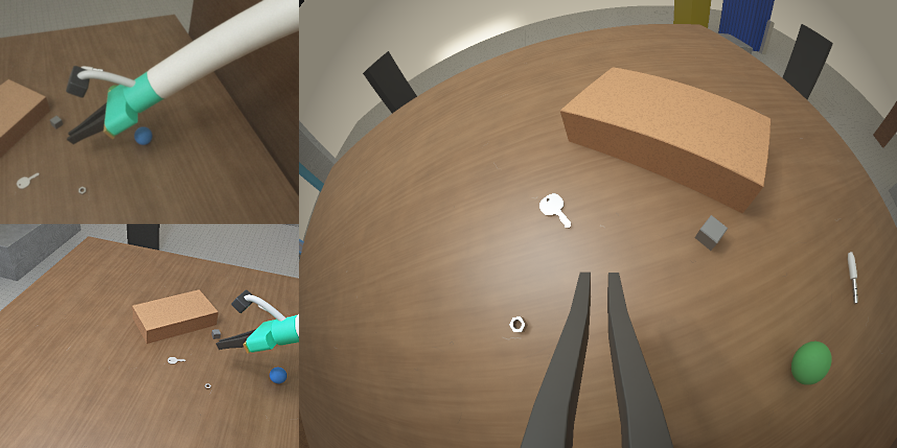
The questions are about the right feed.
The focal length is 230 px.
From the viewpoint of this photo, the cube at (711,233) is 18.2 cm away.
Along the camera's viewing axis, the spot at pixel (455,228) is 23.9 cm out.
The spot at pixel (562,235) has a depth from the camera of 21.8 cm.
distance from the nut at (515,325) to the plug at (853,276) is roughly 36.5 cm
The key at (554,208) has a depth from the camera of 22.9 cm.
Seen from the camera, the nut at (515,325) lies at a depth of 18.2 cm.
